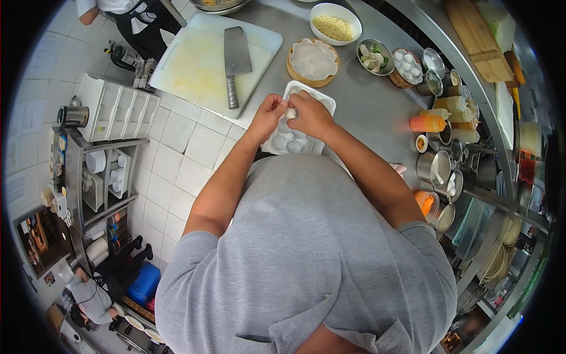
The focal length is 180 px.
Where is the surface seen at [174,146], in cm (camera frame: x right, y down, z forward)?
(-97.9, -24.9, 140.0)

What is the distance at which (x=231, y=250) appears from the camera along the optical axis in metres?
0.21

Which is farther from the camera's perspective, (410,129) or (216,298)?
(410,129)

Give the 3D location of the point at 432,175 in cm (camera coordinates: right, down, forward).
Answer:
(66.7, 0.3, 60.6)

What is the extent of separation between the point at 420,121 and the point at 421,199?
0.33 meters

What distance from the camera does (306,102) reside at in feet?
1.43

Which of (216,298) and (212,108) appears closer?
(216,298)

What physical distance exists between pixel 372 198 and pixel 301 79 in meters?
0.39

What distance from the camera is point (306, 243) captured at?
8.79 inches

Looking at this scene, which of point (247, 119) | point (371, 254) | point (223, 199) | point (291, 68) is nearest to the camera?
point (371, 254)

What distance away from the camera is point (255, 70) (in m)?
0.49

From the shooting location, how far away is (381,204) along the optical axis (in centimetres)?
36.0

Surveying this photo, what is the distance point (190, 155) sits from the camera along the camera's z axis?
1423 mm

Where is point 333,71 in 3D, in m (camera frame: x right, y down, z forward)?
(0.165, -0.339, 0.511)

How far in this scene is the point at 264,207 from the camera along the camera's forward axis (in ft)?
0.93

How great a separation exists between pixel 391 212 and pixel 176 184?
5.471ft

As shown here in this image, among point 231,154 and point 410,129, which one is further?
point 410,129

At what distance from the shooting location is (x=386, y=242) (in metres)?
0.20

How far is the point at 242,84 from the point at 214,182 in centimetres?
31.2

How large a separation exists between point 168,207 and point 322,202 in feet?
5.63

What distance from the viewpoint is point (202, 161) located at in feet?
4.69

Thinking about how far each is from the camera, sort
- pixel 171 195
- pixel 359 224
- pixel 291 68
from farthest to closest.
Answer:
pixel 171 195 → pixel 291 68 → pixel 359 224

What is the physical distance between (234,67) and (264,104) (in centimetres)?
18.1
